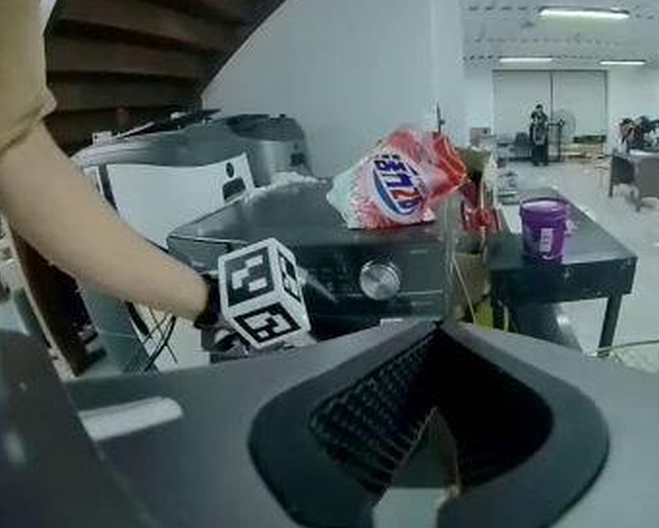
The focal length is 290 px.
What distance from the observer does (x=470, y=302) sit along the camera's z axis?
1140 millimetres

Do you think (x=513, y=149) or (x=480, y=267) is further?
(x=513, y=149)

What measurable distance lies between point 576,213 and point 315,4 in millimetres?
1929

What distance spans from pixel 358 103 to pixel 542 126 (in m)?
3.879

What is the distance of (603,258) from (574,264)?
109mm

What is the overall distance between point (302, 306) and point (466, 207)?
861mm

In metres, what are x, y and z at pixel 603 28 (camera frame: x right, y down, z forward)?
(3.581, -3.147, 1.898)

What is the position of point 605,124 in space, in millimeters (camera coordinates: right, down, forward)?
(4606, -2184, 3064)

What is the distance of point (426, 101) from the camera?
4.900 feet

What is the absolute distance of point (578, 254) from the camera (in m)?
0.718

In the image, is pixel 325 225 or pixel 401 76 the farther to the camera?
pixel 401 76

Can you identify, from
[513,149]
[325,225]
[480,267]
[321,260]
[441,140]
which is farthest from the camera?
[513,149]

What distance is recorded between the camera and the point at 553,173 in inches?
153.26

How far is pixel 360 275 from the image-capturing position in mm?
477

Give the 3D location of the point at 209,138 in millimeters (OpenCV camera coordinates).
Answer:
(-415, -382, 942)

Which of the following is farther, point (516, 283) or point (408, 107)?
point (408, 107)

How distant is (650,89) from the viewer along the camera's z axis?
2.278 metres

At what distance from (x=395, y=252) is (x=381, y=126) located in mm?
1459

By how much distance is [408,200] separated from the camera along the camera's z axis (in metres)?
0.465

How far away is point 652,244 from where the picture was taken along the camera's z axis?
5.515ft

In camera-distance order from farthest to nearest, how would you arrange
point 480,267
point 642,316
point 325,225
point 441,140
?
1. point 642,316
2. point 480,267
3. point 325,225
4. point 441,140

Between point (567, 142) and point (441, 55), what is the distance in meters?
3.882

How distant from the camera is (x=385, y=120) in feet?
5.344
